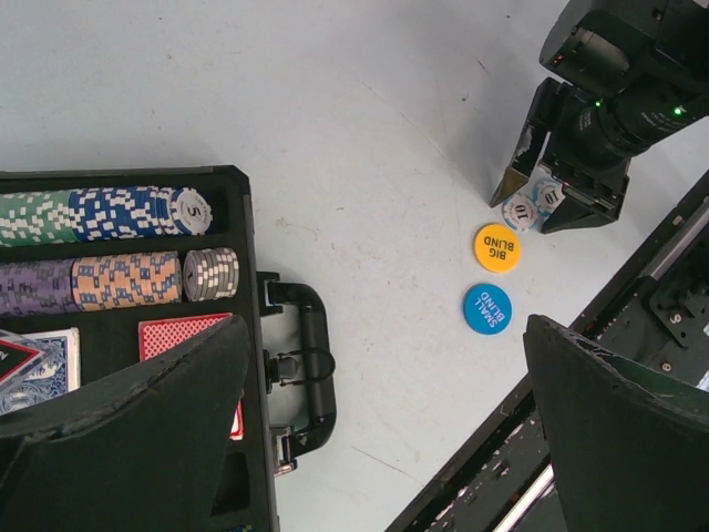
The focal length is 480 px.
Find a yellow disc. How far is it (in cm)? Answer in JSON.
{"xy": [496, 238], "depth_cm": 48.5}
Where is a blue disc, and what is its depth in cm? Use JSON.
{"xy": [486, 304], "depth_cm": 46.9}
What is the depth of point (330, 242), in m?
0.448
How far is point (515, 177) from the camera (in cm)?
42.9
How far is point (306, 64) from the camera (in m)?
0.474
